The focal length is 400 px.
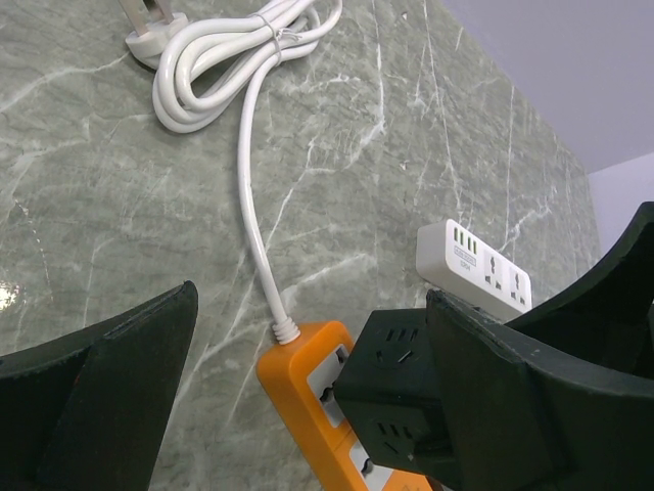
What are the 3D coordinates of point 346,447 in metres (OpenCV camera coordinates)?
(0.012, 0.109, 0.218)

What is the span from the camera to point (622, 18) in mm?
531

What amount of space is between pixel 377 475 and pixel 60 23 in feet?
0.96

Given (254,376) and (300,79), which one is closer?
(254,376)

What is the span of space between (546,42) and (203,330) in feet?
2.05

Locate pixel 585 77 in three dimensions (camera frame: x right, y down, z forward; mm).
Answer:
(409, -269, 623)

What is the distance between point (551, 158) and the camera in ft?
2.24

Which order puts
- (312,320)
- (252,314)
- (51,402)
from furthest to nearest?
(312,320)
(252,314)
(51,402)

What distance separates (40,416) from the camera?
0.224ft

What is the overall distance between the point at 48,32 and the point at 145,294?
0.449ft

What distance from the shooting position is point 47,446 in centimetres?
7.0

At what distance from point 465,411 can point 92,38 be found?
24.4 cm

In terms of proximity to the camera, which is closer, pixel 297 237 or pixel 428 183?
pixel 297 237

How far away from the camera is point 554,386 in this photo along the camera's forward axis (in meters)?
0.07

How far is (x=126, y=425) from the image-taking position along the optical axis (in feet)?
0.32

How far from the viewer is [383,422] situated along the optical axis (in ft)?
0.58

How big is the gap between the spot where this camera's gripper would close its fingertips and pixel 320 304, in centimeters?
12.1

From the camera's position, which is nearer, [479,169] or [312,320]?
[312,320]

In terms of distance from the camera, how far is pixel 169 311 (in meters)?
0.12

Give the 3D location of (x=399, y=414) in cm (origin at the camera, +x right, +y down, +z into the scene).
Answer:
(3.1, 7.0, 16.8)

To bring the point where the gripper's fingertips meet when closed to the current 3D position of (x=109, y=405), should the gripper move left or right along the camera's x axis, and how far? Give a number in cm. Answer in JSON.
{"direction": "left", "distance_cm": 4.3}

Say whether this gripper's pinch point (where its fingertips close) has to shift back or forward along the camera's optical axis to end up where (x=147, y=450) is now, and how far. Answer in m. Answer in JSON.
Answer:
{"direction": "back", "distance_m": 0.039}

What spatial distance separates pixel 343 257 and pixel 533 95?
22.31 inches

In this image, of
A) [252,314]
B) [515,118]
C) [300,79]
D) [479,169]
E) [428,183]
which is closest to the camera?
[252,314]

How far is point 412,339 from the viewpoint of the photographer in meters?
0.19

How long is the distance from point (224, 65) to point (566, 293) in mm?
233

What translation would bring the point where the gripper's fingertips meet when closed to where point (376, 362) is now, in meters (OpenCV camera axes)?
(0.030, 0.035, 0.036)
